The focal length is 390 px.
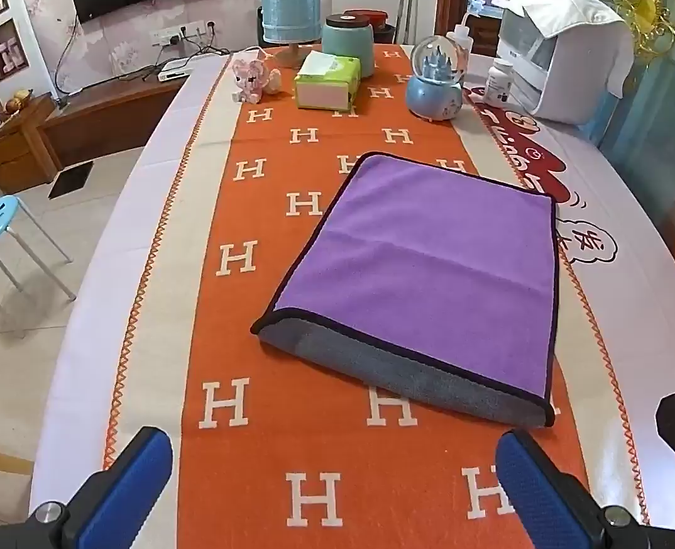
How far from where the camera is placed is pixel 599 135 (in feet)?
2.21

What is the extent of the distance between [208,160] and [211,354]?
1.114 ft

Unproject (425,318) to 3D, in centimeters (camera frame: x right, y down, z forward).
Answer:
(8.8, 4.3, 37.7)

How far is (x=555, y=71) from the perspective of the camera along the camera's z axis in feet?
1.90

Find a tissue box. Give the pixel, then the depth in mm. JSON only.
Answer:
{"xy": [326, 82], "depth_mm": 614}

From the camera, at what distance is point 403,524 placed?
0.26 metres

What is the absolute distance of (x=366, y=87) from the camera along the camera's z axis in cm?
72.6

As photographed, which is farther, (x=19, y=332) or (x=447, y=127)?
(x=19, y=332)

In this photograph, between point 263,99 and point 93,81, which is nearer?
point 263,99

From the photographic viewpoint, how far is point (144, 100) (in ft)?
5.84

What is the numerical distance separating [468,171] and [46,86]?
2.65 metres

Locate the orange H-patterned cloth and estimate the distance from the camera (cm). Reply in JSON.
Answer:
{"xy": [306, 499], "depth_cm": 27.3}

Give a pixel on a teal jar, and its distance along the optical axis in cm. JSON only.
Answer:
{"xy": [347, 38], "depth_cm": 66.7}

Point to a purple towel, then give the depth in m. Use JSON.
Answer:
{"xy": [427, 267], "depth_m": 0.418}

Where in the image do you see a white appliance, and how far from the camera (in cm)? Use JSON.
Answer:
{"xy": [564, 53], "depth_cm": 54.2}

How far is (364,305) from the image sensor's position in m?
0.39

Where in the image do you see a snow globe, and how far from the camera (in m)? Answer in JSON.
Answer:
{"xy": [435, 82], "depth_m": 0.587}

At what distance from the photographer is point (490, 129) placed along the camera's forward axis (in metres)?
0.64

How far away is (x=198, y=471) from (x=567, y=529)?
304mm

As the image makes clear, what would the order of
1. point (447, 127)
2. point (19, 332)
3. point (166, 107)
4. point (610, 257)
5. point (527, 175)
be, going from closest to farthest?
point (610, 257) → point (527, 175) → point (447, 127) → point (19, 332) → point (166, 107)

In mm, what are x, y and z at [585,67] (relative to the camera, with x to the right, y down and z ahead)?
(475, -418, 557)

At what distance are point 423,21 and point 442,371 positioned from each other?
1.88 metres

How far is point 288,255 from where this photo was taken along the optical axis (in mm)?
437
